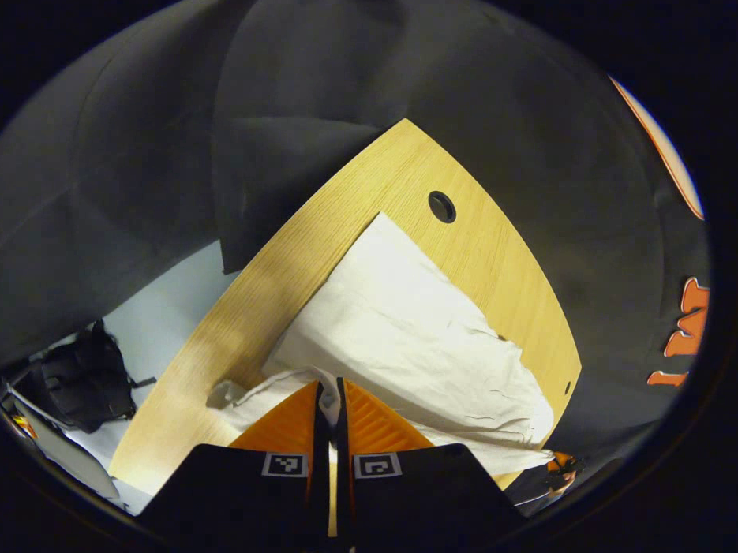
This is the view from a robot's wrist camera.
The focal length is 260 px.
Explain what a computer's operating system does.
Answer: It manages the computer's hardware and lets other programs run on it.
depth from camera for the wooden table at pixel <300, 259>
I need it in inches. Round it.
Answer: 9
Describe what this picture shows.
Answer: A gripper with orange and black fingers reaches toward a rumpled white cloth on a light wooden table, with dark fabric-like surroundings and a black bag on the floor to the left.
hey which is further back, point <174, 131> or point <297, 419>
Answer: point <174, 131>
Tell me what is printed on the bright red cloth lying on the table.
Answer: The cloth is white and looks plain.
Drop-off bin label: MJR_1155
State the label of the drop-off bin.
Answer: MJR_1155
Report the depth value at point <347, 197>. I need it in inches. Round it.
Answer: 11
Point <537, 218> is how far from the camera? I need it in inches. Round it.
Answer: 16
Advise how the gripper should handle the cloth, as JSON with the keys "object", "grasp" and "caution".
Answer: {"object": "white cloth", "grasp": "pinch a loose edge or fold between the fingertips", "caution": "lift slowly so it does not slip or bunch up"}
